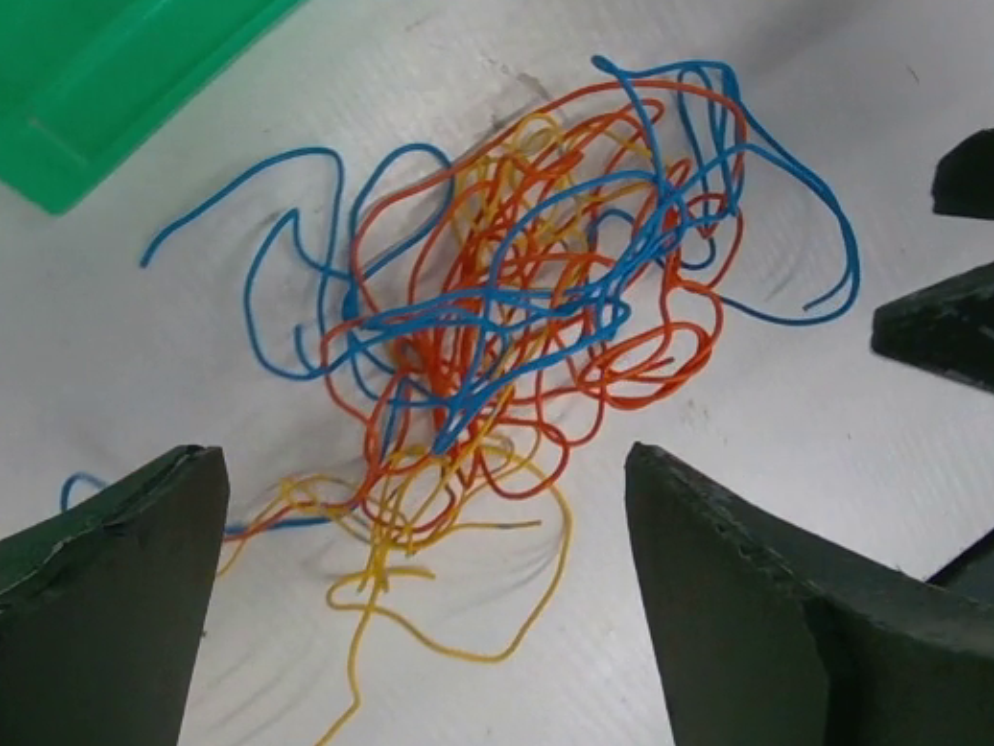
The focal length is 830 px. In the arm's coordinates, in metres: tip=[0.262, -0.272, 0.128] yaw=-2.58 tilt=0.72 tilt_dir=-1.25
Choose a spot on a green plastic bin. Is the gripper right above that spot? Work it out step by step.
Green plastic bin: pixel (33, 18)
Going straight down, the gripper lands at: (347, 365)
Gap right in the picture ≈ -0.082 m
Gap up in the picture ≈ 0.097 m
Picture right, in the arm's axes = (cos(yaw), sin(yaw)) = (cos(-2.58), sin(-2.58)) = (-0.846, -0.533)
Picture up, in the arm's axes = (-sin(yaw), cos(yaw)) = (0.533, -0.846)
Move = gap right × picture right + gap up × picture up = -0.082 × (-0.846, -0.533) + 0.097 × (0.533, -0.846) = (0.121, -0.038) m
Goal = tip + move = (0.262, -0.272) + (0.121, -0.038) = (0.383, -0.310) m
Length of the move = √(0.121² + (-0.038)²) = 0.127 m
Lined up (within 0.02 m)? 0.127 ≥ 0.02, so no
